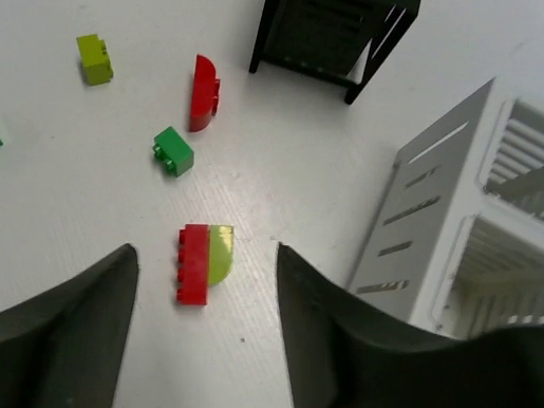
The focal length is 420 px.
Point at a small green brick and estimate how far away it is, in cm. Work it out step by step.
Position in the image: (173, 152)
Endpoints: (158, 134), (187, 170)
Size in the image = sqrt((187 - 158)^2 + (170 - 134)^2) = 46 px
True size: about 4.0 cm
Depth = focal length * true size / size in the image = 420 * 4.0 / 46 = 36.5 cm
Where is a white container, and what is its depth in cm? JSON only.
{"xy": [433, 240], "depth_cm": 24.9}
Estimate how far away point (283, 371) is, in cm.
34.0
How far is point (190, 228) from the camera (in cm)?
33.2
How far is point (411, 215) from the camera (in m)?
0.300
